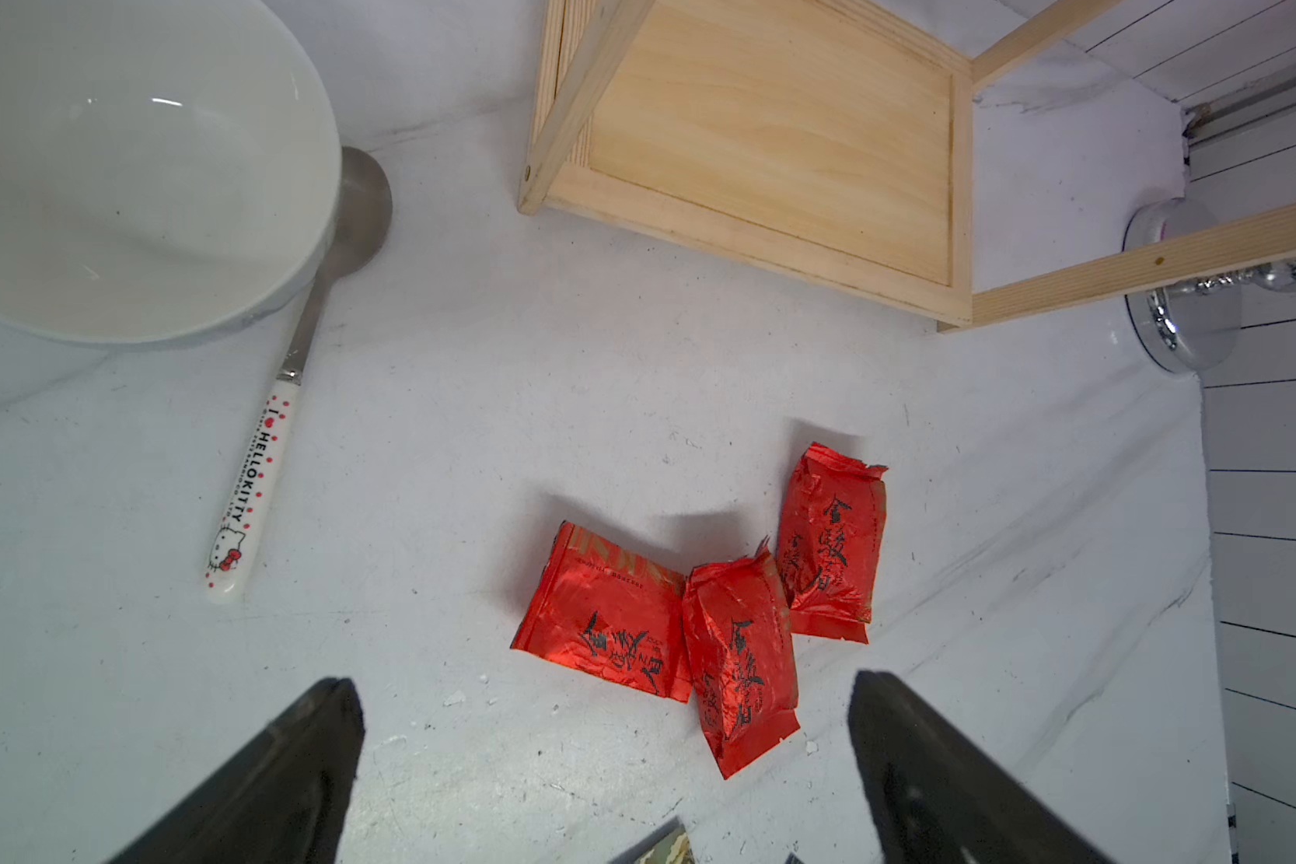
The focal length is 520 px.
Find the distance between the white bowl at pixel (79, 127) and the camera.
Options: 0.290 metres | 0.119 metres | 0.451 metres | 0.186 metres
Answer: 0.186 metres
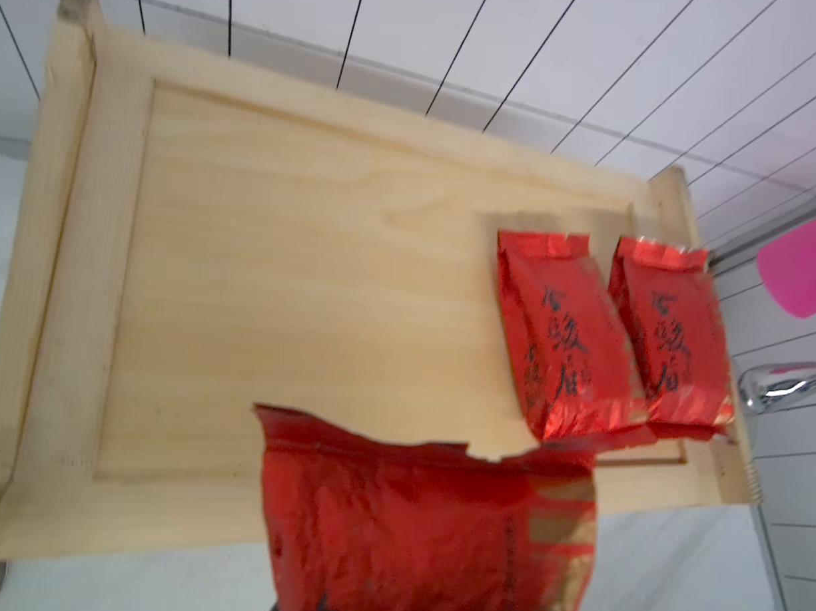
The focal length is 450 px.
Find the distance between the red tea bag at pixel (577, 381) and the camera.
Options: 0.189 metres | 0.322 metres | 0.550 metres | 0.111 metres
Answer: 0.189 metres
